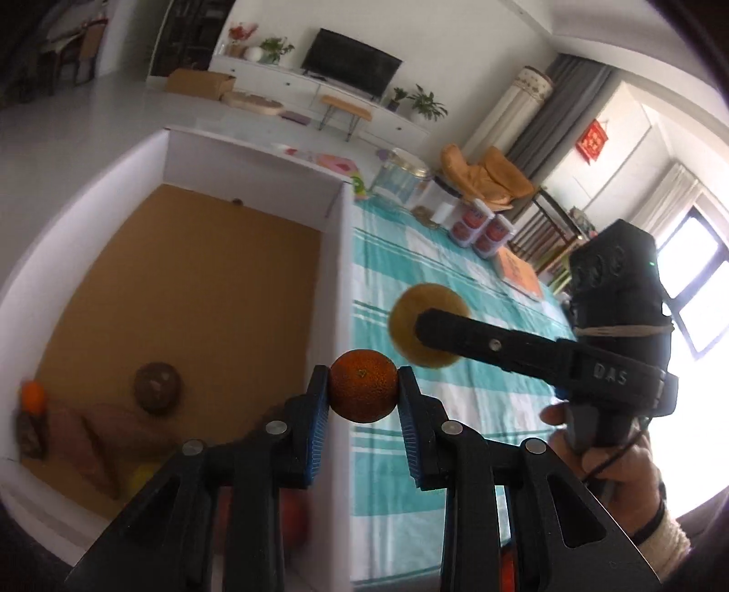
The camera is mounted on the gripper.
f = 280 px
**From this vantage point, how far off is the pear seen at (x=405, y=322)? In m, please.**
Approximately 0.149m.

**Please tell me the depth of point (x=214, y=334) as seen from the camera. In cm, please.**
Approximately 25.9cm.

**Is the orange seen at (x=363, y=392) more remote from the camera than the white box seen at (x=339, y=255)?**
No.

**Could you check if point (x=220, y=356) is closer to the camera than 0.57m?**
Yes.

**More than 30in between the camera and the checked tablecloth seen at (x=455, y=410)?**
No.

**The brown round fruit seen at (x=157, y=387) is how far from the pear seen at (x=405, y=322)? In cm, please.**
Approximately 20.1cm.

